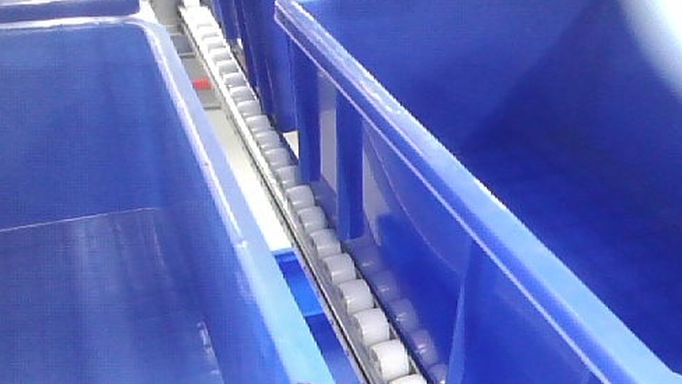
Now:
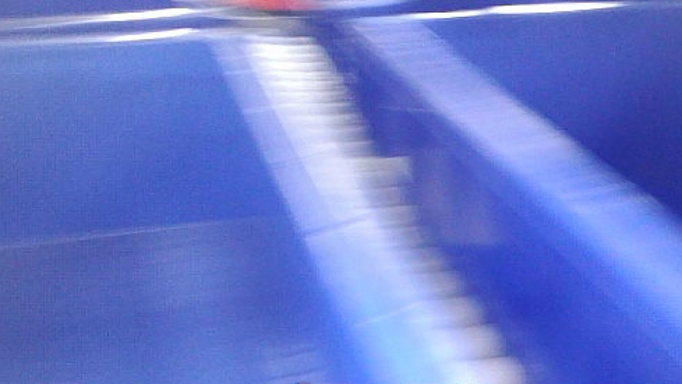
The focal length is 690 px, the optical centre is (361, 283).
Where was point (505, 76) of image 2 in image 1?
[406, 54]
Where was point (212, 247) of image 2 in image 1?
[121, 238]
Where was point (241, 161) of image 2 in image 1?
[146, 150]
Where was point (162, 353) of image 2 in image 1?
[76, 354]
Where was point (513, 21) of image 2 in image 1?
[411, 1]
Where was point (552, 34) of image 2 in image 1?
[449, 12]
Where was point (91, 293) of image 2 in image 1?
out of view
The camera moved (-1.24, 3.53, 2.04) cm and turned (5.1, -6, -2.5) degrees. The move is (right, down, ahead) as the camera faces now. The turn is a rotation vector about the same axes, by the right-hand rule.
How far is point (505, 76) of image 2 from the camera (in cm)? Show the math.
Same point in image 1: (406, 54)
Lens distortion: small
Without the rotation = (406, 54) rotated by (-5.1, 6, 2.5) degrees = (486, 122)
Parallax in y = 122 - 76 = 46 px
Pixels from centre = 122 - 283 = -161 px
Depth = (focal length * move down - pixels from centre * move ahead) / parallax = (690 * 3.53 - (-161) * 2.04) / 46 = (2435.7 - (-328.44)) / 46 = 2764.14 / 46 = 60.1 cm
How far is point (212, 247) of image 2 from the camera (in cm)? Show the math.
Same point in image 1: (121, 238)
Lens distortion: small
Without the rotation = (121, 238) rotated by (-5.1, 6, 2.5) degrees = (201, 291)
Parallax in y = 291 - 247 = 44 px
Pixels from centre = 291 - 283 = 8 px
Depth = (focal length * move down - pixels from centre * move ahead) / parallax = (690 * 3.53 - 8 * 2.04) / 44 = (2435.7 - 16.32) / 44 = 2419.38 / 44 = 55.0 cm
